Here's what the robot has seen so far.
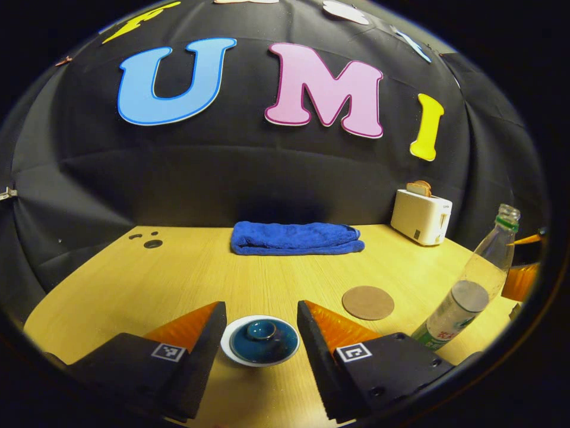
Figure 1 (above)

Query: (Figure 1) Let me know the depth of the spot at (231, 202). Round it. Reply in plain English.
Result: The spot at (231, 202) sits about 54 centimeters away.
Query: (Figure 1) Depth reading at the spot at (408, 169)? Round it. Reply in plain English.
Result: It's 59 centimeters away.
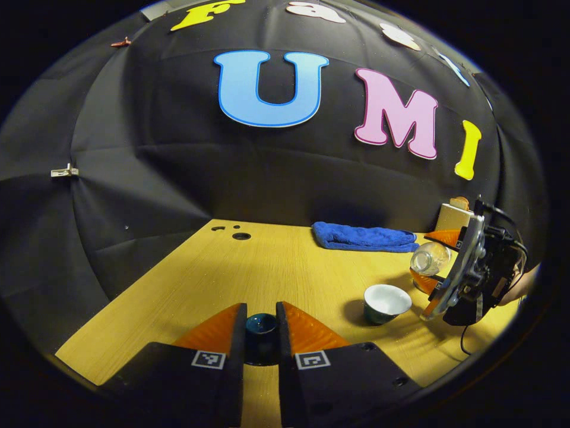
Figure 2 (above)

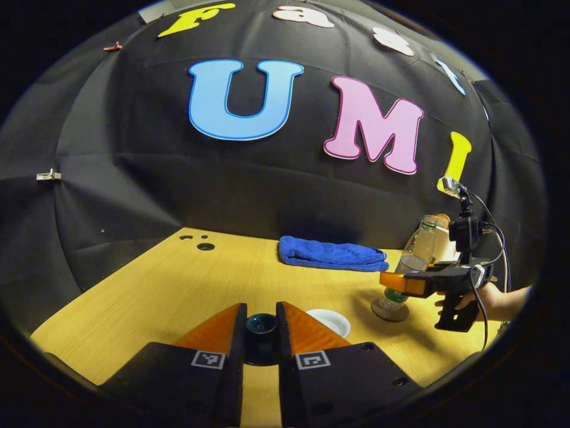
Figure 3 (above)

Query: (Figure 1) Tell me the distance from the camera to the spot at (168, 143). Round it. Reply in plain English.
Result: 41 centimeters, roughly.
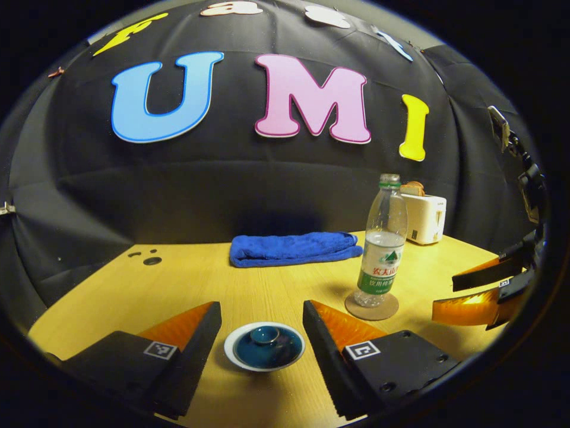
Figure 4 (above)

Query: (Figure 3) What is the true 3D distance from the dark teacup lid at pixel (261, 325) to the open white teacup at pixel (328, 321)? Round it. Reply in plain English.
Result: Somewhere around 20 centimeters.
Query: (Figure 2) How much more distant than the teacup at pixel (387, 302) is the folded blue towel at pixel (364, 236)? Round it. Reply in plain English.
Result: 38 centimeters farther.
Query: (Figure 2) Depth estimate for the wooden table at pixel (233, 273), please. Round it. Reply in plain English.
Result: Depth: 36 centimeters.
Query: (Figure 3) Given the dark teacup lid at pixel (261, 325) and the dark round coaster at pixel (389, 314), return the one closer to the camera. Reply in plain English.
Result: The dark teacup lid is closest.
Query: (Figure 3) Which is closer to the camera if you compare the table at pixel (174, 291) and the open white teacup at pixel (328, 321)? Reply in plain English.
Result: That would be the open white teacup.
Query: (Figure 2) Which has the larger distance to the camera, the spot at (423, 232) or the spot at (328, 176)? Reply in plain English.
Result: That's the spot at (423, 232).
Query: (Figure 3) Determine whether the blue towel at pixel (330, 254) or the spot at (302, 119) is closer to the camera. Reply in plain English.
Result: The spot at (302, 119).
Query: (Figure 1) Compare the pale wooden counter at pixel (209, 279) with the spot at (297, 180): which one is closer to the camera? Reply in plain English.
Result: I'd say the pale wooden counter at pixel (209, 279).
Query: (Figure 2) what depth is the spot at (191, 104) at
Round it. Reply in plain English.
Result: I'd say 44 centimeters.
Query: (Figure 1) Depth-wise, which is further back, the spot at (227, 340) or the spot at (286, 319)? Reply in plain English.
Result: That would be the spot at (286, 319).
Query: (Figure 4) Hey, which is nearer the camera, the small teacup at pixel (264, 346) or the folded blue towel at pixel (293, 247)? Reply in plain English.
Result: The small teacup is the nearer one.
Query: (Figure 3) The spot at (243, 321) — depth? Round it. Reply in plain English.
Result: It's 10 centimeters away.
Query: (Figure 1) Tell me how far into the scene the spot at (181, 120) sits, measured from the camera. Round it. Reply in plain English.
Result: Depth: 38 centimeters.
